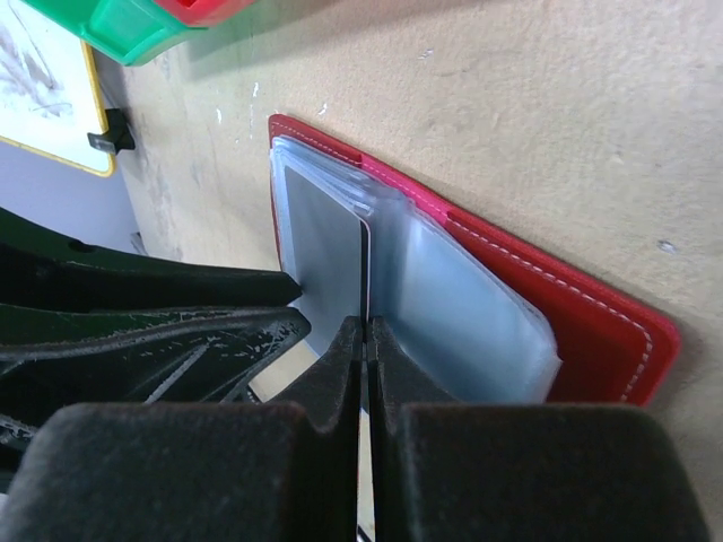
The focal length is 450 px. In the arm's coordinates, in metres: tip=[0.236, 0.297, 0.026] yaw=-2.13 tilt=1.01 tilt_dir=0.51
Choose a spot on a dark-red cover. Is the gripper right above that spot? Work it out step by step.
Dark-red cover: at (618, 347)
Going straight down, the gripper lands at: (400, 310)
Offset right in the image ≈ 0.073 m
Offset up in the image ≈ 0.027 m (measured parallel to the ground, though from here the point appears below the landing spot)
Image right, in the arm's axes = (cos(yaw), sin(yaw)) = (cos(-2.13), sin(-2.13)) = (-0.531, -0.848)
Image up, in the arm's axes = (-sin(yaw), cos(yaw)) = (0.848, -0.531)
Move = offset right × image right + offset up × image up = 0.073 × (-0.531, -0.848) + 0.027 × (0.848, -0.531) = (-0.016, -0.076) m
Goal = tip + move = (0.236, 0.297) + (-0.016, -0.076) = (0.220, 0.221) m
Length of the move = √((-0.016)² + (-0.076)²) = 0.078 m
Lined up (within 0.02 m)? 0.078 ≥ 0.02, so no
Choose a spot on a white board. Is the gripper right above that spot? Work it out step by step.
White board: at (51, 104)
Going straight down, the gripper lands at: (400, 310)
Offset right in the image ≈ -0.433 m
Offset up in the image ≈ 0.041 m
Image right, in the arm's axes = (cos(yaw), sin(yaw)) = (cos(-2.13), sin(-2.13)) = (-0.531, -0.848)
Image up, in the arm's axes = (-sin(yaw), cos(yaw)) = (0.848, -0.531)
Move = offset right × image right + offset up × image up = -0.433 × (-0.531, -0.848) + 0.041 × (0.848, -0.531) = (0.265, 0.345) m
Goal = tip + move = (0.236, 0.297) + (0.265, 0.345) = (0.501, 0.642) m
Length of the move = √(0.265² + 0.345²) = 0.435 m
Lined up (within 0.02 m)? 0.435 ≥ 0.02, so no
